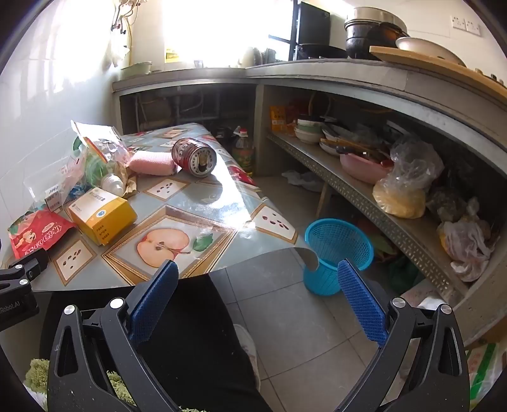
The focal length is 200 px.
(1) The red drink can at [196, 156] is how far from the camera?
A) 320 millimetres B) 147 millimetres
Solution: A) 320 millimetres
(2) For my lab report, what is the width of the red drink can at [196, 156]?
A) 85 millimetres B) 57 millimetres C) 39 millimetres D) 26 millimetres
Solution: B) 57 millimetres
